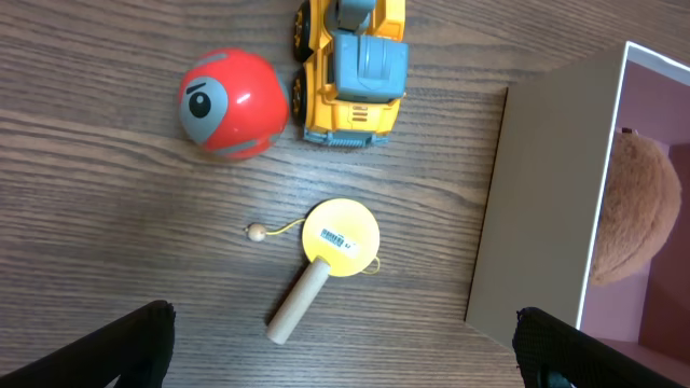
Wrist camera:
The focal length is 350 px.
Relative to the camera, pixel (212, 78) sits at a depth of 17 cm.
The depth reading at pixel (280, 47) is 23 cm.
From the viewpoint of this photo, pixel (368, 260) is 23 cm away.
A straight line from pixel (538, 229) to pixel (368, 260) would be 11 cm long.
